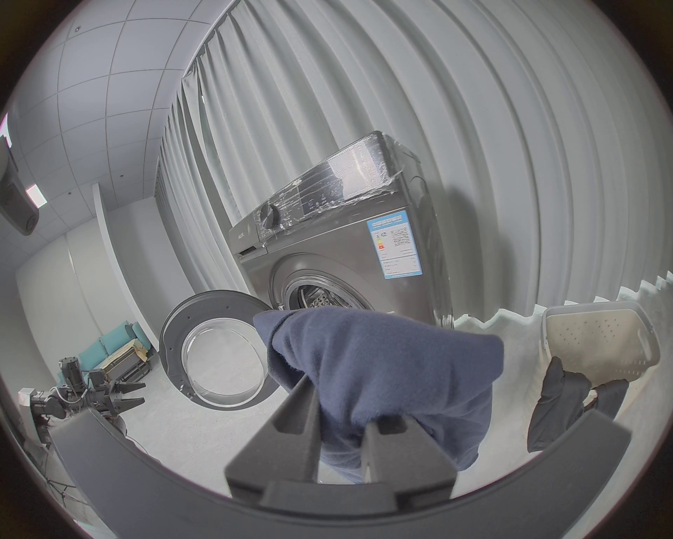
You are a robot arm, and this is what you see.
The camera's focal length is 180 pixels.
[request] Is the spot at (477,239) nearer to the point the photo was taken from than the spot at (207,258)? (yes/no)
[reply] yes
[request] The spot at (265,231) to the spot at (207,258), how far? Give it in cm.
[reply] ~191.7 cm
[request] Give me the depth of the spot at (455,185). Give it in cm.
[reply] ~63.9 cm
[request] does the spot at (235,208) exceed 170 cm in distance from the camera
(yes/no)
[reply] no
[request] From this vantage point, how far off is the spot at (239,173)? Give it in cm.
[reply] ~115.8 cm
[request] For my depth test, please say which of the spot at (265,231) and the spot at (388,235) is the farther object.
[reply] the spot at (265,231)
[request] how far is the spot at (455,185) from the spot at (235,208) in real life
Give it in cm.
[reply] ~149.4 cm
